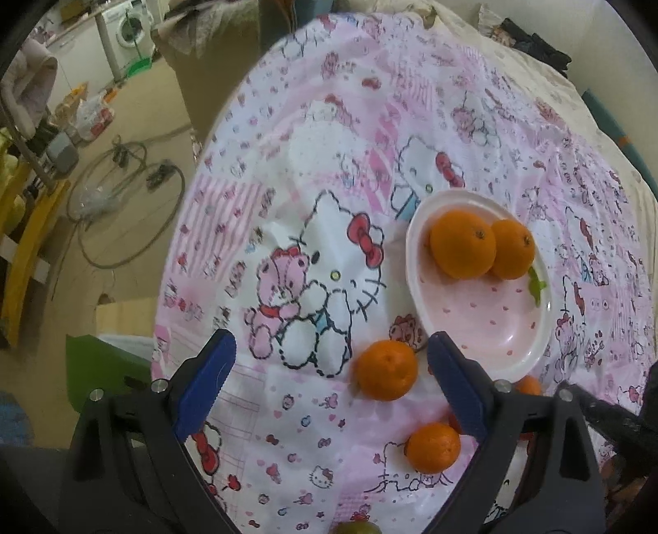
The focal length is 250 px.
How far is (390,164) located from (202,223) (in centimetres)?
19.6

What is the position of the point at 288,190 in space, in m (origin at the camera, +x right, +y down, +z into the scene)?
(-0.035, -0.061, 0.206)

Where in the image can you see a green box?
(103, 370)

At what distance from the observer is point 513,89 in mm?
447

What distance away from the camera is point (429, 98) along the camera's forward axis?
31.9 cm

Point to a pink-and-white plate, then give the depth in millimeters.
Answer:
[510,329], 208 millimeters

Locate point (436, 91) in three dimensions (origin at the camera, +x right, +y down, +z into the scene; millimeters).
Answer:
(182, -296, 333)

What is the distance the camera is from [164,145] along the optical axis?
2.798ft

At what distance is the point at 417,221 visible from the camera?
0.689ft

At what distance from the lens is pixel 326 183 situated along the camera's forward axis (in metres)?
0.205

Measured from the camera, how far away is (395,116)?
0.895ft

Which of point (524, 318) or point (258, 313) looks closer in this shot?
point (258, 313)

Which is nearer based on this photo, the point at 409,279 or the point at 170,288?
the point at 409,279

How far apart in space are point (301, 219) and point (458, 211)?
0.135 m

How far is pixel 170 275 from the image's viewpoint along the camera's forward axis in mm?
208

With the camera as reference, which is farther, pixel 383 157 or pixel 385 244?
pixel 383 157

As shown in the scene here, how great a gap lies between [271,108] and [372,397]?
12.05 inches

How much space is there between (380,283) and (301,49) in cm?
30.6

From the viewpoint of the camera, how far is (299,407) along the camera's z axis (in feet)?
0.489

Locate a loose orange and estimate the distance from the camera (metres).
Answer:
(385, 370), 0.152 metres
